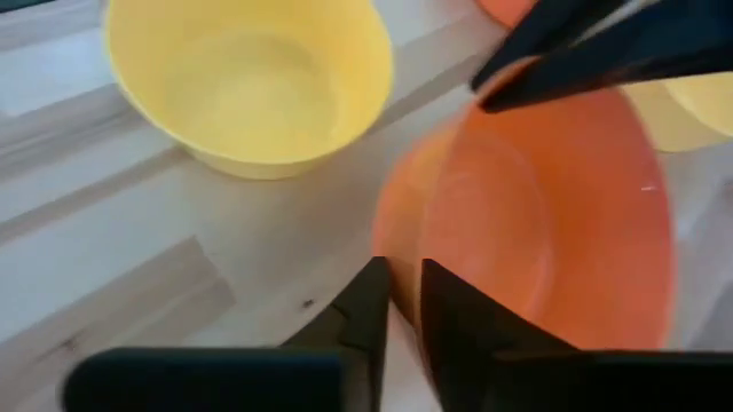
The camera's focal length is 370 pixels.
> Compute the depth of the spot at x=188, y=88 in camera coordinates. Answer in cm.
19.0
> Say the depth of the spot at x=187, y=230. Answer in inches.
6.8
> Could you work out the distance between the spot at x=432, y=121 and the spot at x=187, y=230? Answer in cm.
15.4
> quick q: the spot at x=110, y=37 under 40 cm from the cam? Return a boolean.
True
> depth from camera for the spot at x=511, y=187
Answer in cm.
15.2
